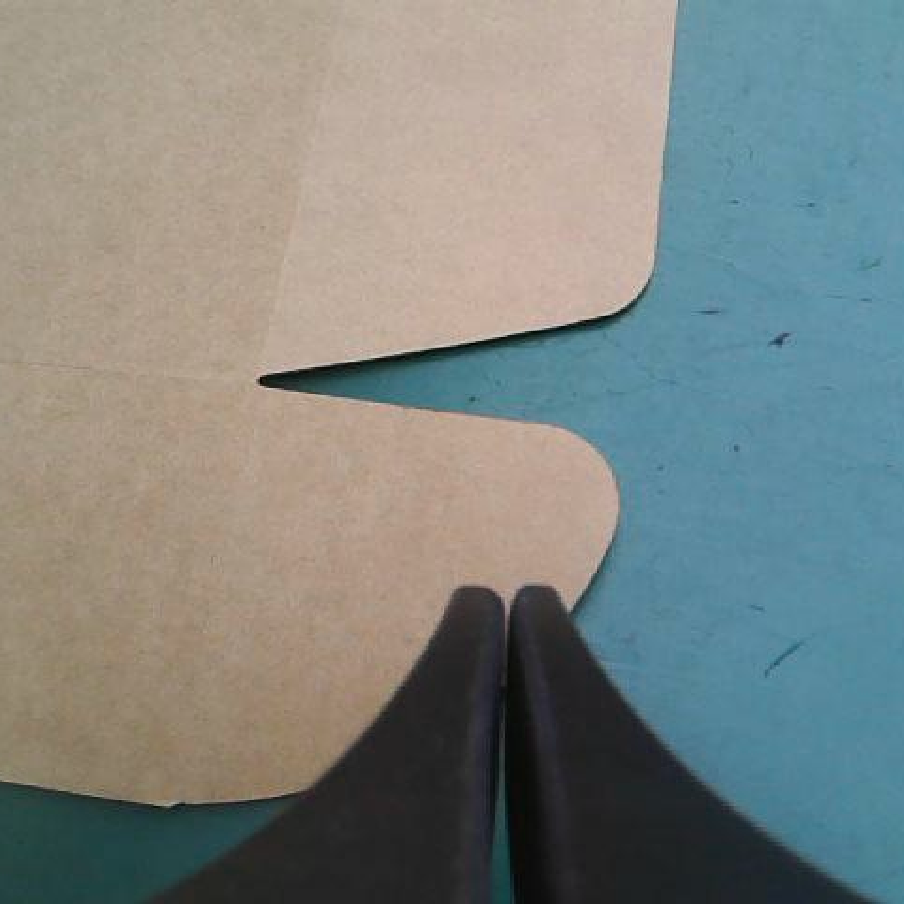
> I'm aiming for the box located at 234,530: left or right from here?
Pretty sure it's left.
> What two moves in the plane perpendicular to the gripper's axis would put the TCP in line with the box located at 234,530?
Shift 6.5 cm to the left and 3.5 cm down.
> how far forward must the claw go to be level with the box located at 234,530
About 9.9 cm.
